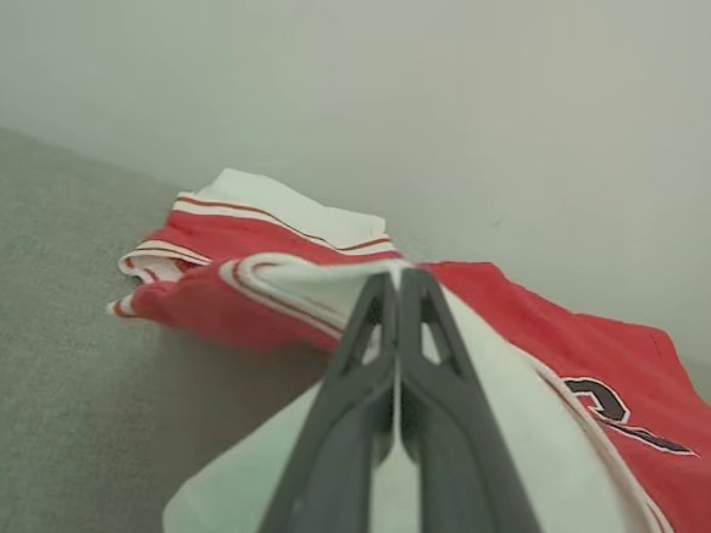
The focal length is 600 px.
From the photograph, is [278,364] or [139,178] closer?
[278,364]

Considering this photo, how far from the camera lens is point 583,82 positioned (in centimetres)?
54.5

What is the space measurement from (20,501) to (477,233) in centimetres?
50.2

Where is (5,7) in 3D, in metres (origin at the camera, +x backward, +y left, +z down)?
(-0.458, 0.275, -0.203)

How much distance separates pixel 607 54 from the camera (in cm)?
53.3

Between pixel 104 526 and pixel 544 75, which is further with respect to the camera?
pixel 544 75

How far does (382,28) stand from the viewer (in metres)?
0.500

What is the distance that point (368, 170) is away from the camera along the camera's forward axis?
0.569 m

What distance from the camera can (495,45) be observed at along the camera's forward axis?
0.518m

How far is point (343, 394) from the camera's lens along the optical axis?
0.259 feet

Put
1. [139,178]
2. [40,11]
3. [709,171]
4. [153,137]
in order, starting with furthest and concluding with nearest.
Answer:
1. [709,171]
2. [153,137]
3. [40,11]
4. [139,178]

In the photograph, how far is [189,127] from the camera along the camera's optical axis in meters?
0.526

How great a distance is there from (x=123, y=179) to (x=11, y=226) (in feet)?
0.339

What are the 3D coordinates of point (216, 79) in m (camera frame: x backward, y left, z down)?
(-0.507, 0.120, -0.160)

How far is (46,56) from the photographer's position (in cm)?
48.1

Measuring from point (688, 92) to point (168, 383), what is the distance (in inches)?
21.95

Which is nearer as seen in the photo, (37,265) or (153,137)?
(37,265)

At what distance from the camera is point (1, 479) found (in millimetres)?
195

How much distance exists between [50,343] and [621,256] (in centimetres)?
59.8

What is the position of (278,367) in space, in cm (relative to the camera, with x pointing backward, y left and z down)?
(-29.3, 3.7, 4.9)

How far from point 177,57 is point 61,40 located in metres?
0.091

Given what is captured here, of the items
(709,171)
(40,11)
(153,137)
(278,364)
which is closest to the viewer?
(278,364)

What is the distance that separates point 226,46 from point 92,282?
0.935 feet
